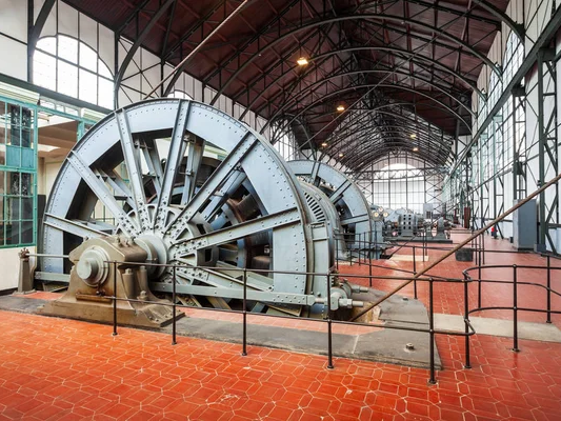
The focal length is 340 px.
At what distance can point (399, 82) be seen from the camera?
26396 millimetres

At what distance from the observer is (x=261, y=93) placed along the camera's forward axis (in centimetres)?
1925

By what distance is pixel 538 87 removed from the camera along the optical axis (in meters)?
11.3

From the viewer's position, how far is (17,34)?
9149 millimetres

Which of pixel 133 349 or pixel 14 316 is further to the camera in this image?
pixel 14 316

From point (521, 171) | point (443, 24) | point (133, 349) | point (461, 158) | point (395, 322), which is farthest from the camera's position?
point (461, 158)

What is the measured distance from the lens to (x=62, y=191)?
6479 mm

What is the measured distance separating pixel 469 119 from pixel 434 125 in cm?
550

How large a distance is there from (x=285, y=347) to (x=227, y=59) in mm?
16358

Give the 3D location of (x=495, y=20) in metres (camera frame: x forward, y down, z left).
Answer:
(15.25, -8.39, -9.48)

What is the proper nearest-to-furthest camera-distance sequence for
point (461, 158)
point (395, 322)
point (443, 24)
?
point (395, 322) → point (443, 24) → point (461, 158)

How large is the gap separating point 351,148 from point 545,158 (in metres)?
30.2

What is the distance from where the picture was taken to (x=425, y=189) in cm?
5011

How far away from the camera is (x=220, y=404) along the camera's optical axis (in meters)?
2.57

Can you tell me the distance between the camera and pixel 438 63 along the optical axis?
17.6 m

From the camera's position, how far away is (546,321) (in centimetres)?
452

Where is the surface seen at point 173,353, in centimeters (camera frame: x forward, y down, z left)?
(352, 147, 110)

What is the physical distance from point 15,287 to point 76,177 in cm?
240

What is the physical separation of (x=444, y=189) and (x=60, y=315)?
50445 mm

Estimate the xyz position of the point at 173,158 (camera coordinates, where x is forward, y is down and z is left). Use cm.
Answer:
(551, -84, 173)

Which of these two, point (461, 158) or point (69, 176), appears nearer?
point (69, 176)

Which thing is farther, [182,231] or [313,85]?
[313,85]

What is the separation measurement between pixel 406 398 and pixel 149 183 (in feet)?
22.7
